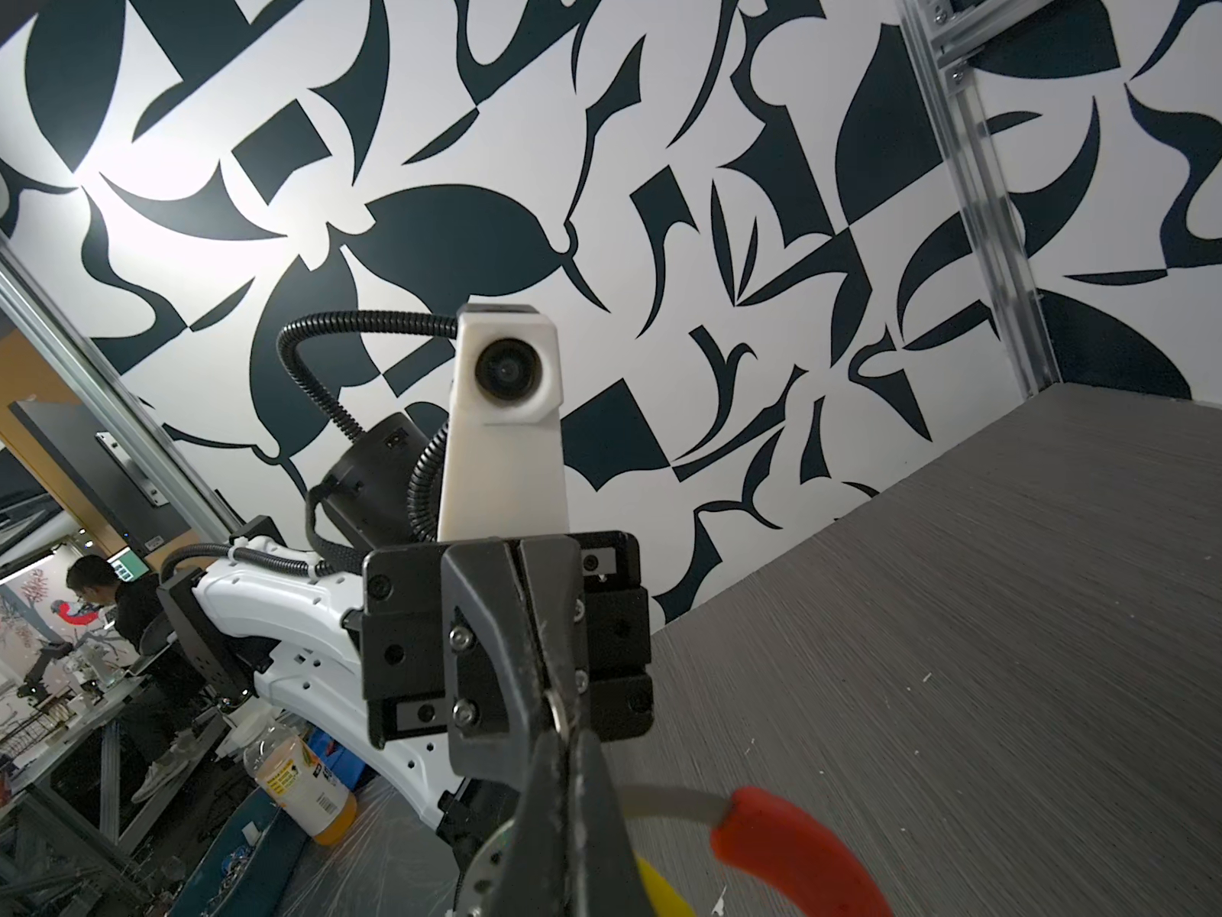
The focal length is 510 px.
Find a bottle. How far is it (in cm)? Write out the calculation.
Position in the image: (282, 762)
Edges: (257, 737), (346, 830)
Size in pixels = √((346 − 257)² + (830 − 737)²) = 129 px
Actual size ≈ 17.3 cm
Distance = focal length × actual size ÷ size in pixels = 510 × 17.3 ÷ 129 = 68.4 cm
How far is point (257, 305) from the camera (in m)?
0.628
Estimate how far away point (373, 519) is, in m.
0.244
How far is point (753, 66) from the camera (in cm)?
58.9
